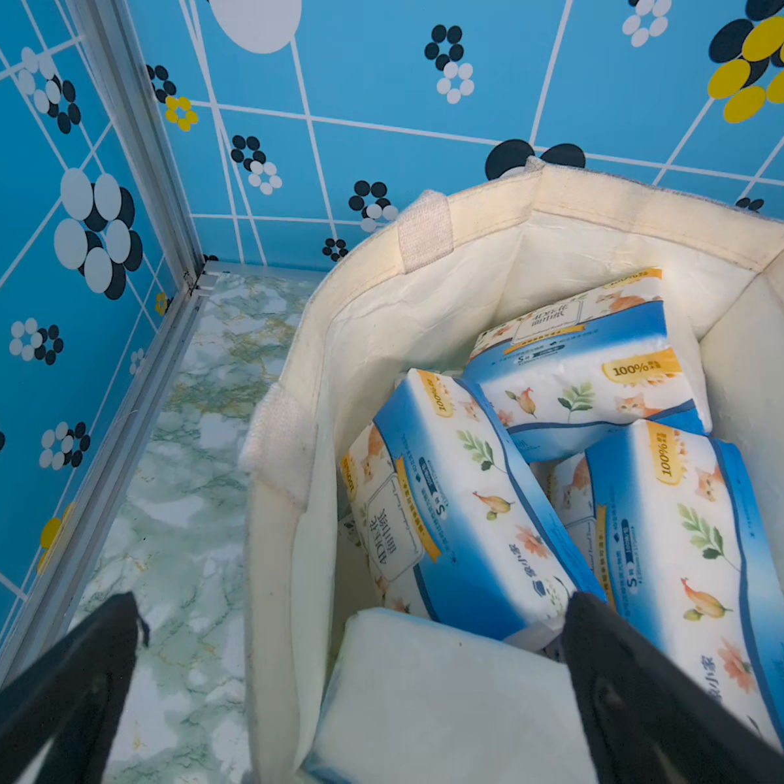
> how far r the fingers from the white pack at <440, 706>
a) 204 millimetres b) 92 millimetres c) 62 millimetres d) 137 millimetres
b
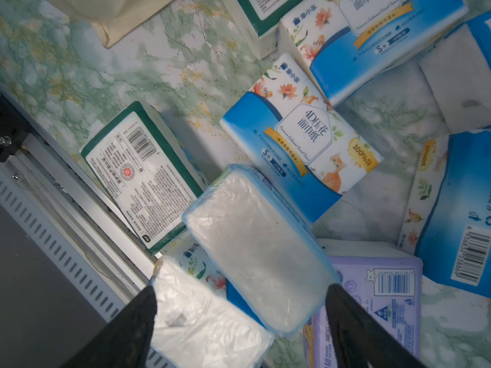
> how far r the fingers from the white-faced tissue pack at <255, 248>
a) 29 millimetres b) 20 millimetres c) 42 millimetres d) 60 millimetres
c
